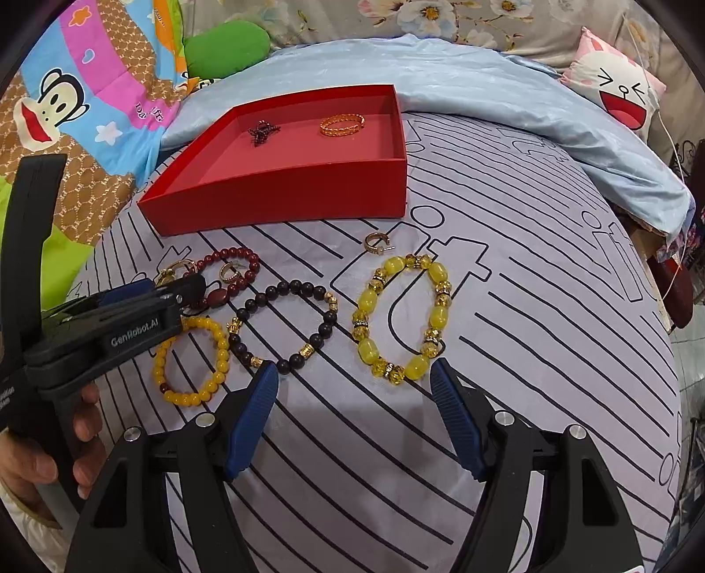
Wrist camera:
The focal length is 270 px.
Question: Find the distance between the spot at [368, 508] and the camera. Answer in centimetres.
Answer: I'd say 10.1 cm.

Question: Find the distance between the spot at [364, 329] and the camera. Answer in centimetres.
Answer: I'd say 14.6 cm.

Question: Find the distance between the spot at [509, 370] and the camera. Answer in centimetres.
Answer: I'd say 12.8 cm.

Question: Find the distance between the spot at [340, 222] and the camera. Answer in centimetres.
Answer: I'd say 20.0 cm.

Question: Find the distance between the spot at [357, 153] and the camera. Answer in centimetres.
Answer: I'd say 25.8 cm.

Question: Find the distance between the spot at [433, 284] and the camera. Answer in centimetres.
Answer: I'd say 16.4 cm.

